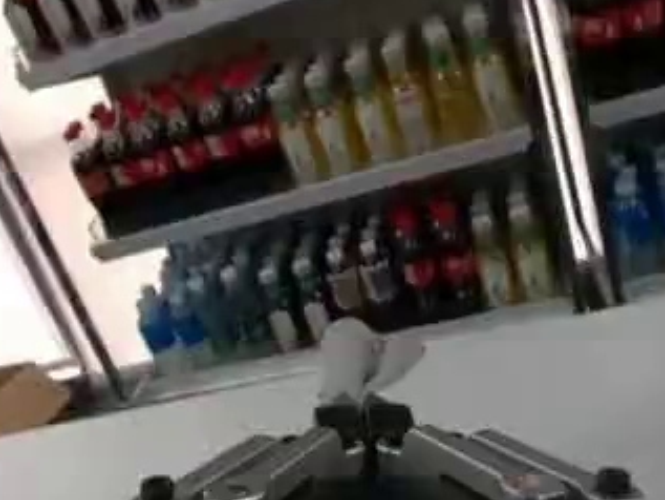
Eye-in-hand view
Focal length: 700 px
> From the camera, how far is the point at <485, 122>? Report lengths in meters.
1.21
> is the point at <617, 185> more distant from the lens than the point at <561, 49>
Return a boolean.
true
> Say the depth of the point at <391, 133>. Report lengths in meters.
1.24
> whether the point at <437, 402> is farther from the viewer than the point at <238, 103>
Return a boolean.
false
